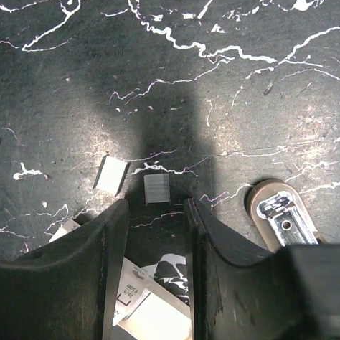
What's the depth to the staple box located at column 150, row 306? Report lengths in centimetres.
Depth: 14.9 cm.
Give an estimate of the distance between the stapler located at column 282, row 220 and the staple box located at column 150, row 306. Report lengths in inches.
Just about 3.2 in.
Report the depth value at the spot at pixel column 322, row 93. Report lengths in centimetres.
Around 14.1 cm.
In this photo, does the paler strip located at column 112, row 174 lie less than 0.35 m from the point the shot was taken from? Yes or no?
Yes
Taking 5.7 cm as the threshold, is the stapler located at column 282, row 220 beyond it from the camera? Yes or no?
Yes
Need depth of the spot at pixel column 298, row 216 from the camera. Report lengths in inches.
About 5.4 in from the camera.
